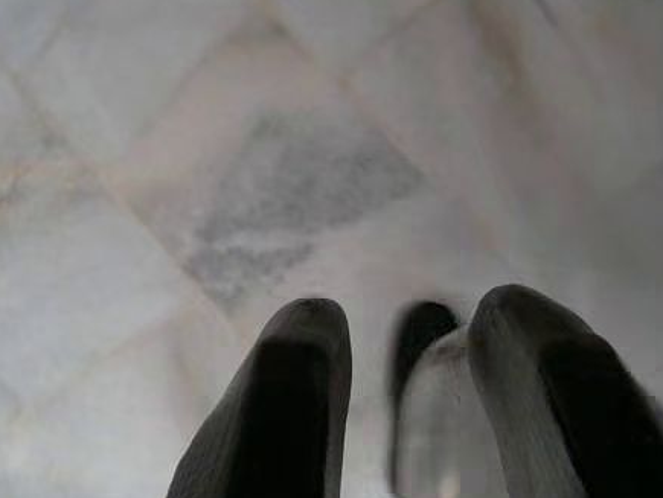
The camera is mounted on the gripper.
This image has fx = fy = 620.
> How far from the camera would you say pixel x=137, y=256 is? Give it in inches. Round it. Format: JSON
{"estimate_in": 27}
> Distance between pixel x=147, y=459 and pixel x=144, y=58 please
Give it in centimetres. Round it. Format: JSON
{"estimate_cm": 43}
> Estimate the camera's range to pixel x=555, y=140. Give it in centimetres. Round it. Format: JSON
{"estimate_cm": 63}
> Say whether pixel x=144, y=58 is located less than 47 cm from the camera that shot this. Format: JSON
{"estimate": false}
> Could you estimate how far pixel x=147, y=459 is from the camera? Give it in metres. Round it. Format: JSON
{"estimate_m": 0.66}
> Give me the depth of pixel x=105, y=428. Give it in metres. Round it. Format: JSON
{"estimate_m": 0.67}
